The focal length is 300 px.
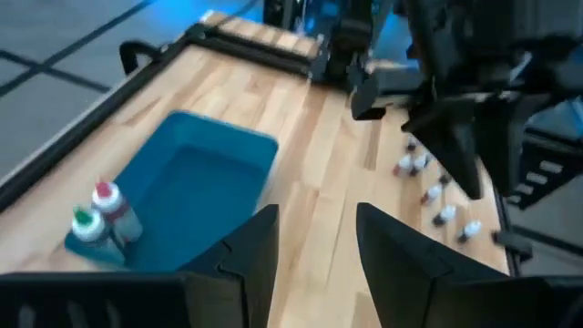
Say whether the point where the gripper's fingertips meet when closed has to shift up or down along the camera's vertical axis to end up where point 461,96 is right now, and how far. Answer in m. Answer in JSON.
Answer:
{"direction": "up", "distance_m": 0.069}

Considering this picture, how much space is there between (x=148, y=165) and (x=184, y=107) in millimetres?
182

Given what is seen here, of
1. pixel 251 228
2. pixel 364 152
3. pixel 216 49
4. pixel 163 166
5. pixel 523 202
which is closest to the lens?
pixel 251 228

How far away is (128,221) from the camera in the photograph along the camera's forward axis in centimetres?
37.2

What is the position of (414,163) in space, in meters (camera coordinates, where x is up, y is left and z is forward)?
(0.006, -0.221, 0.540)

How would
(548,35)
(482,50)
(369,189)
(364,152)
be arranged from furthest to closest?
(364,152) > (369,189) > (482,50) > (548,35)

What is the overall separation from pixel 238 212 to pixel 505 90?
36.0 cm

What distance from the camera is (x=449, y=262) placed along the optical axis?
0.204 ft

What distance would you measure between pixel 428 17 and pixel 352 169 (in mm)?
334

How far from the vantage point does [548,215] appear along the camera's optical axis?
170.2 centimetres

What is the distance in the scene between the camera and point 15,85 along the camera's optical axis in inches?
67.05

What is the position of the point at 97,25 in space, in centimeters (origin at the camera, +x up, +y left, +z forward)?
(106.6, 148.2, 221.1)

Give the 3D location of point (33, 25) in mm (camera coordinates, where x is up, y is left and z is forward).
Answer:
(1013, 1862, 2093)

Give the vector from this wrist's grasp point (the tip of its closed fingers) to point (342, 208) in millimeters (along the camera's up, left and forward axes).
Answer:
(-49, -71, 376)

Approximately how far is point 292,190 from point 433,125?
11.61 inches

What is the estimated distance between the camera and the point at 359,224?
3.91 inches

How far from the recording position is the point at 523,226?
161.9 cm

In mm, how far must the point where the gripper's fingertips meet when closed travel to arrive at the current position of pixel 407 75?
141

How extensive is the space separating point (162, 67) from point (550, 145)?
875mm

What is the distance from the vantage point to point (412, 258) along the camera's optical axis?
65mm

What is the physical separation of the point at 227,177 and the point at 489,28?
1.297 ft

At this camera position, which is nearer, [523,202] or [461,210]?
[461,210]

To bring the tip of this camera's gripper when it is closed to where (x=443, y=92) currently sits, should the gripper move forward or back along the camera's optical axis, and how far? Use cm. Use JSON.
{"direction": "forward", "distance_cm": 9.9}

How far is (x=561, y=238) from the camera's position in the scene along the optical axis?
161.0 cm

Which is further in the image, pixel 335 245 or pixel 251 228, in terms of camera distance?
pixel 335 245

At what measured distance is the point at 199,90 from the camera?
616mm

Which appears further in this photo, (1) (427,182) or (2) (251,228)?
(1) (427,182)
